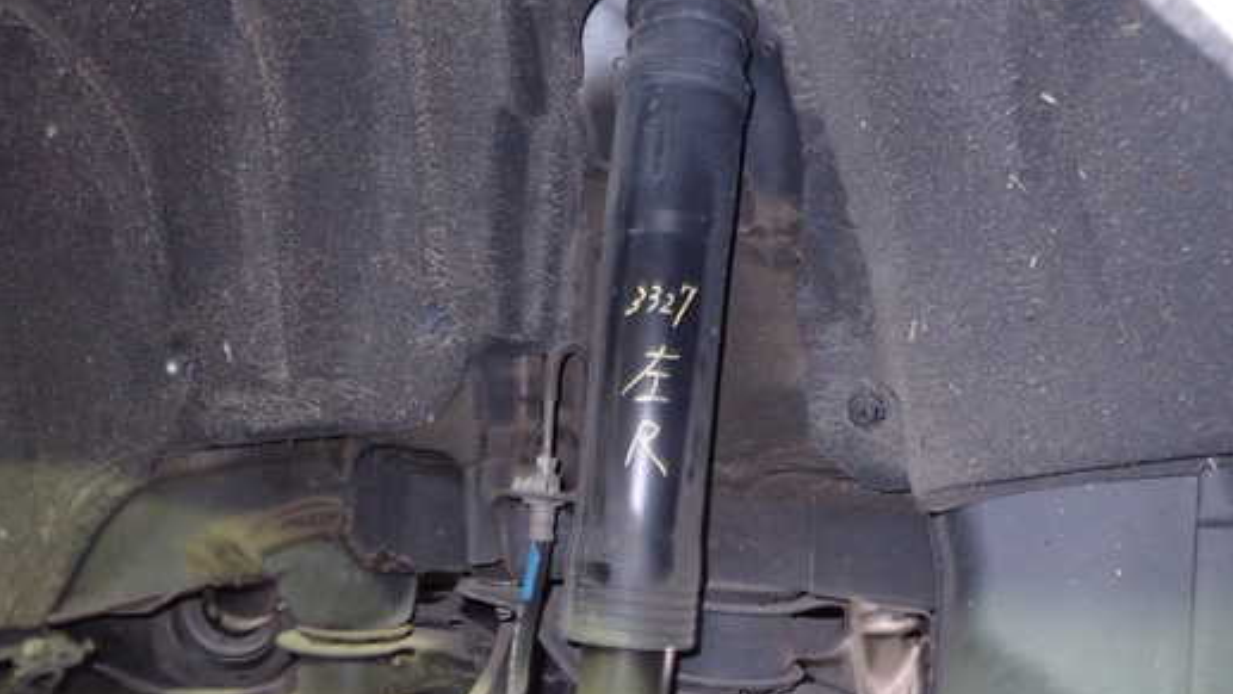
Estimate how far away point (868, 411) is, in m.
0.663
